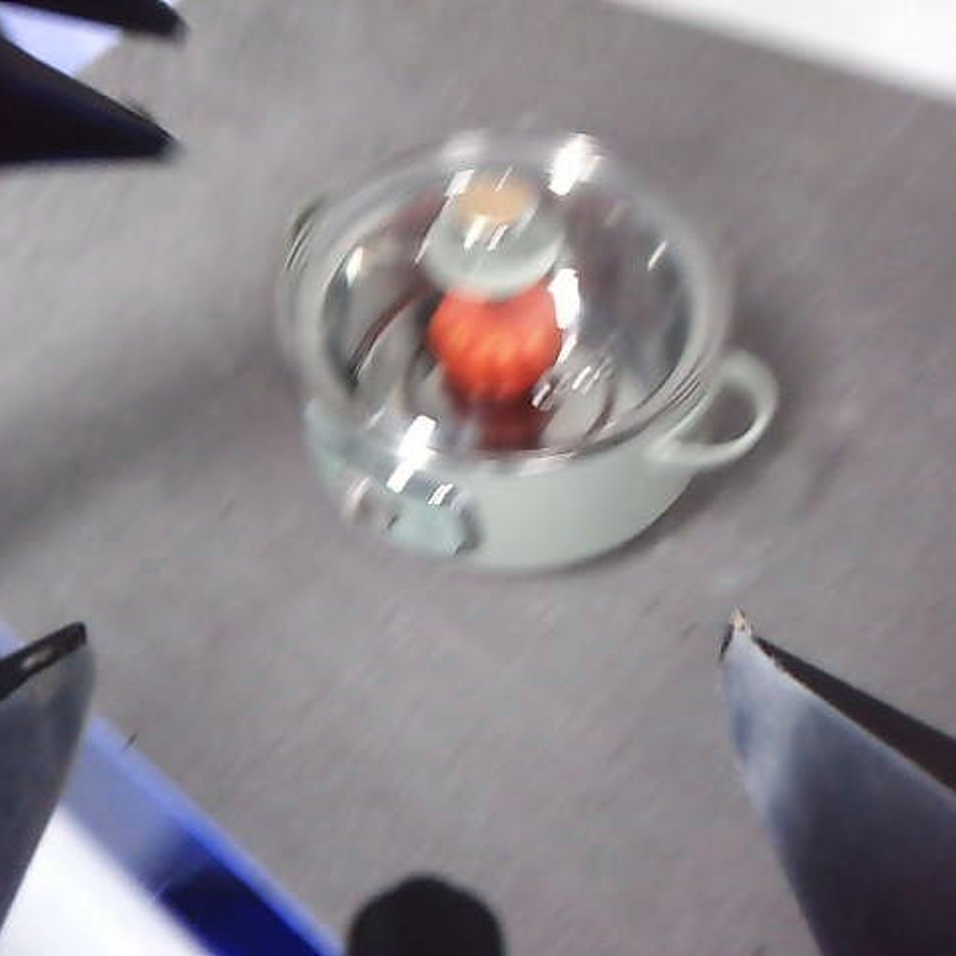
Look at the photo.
How broad is the pot? Report lengths in inches. No need to be exact.
Answer:
Probably around 9 in.
what is distance between the pot at pixel (554,522) and the orange pumpkin at pixel (494,345)
Report lengths in inches. No need to be exact.
Answer:
About 4 in.
At what distance from the camera does the orange pumpkin appear? Report lengths in inches. No need to be exact.
Answer:
20 in or so.
